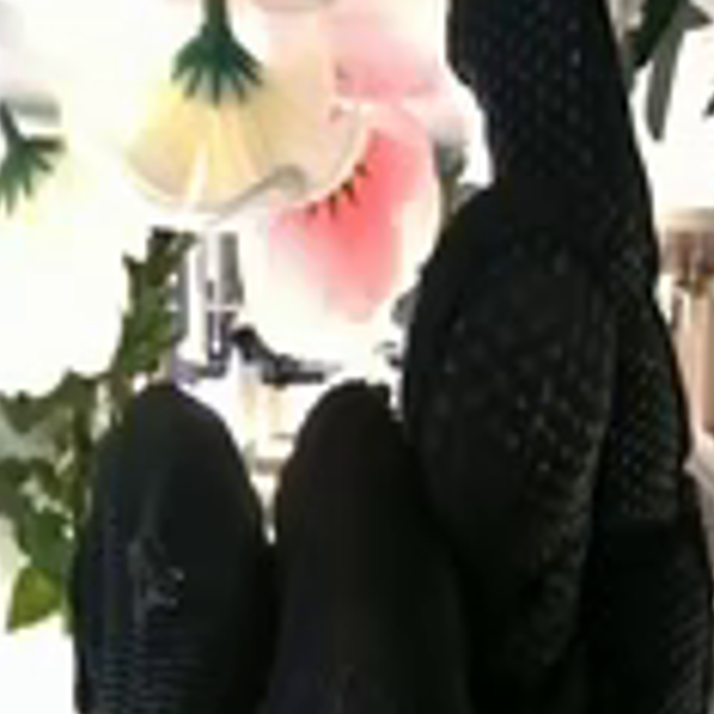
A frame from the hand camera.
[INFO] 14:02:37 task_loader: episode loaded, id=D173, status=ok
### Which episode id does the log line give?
D173

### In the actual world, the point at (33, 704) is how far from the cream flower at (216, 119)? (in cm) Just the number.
352.7

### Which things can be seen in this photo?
There are pale and pink flowers, green leaves, dark rounded fingers and a black dotted-textured object.

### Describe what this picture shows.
Dark, rounded gripper fingers and a black textured shape fill the lower and right parts of a blurry view, with pale and pink flowers hanging above and green leaves at the left.

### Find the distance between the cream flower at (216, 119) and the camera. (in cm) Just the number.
11.3

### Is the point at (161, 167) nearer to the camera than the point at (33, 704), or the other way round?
point at (161, 167)

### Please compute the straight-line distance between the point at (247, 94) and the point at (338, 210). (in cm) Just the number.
5.4

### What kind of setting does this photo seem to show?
It shows a brightly lit, cluttered spot with a blurred, washed-out background.

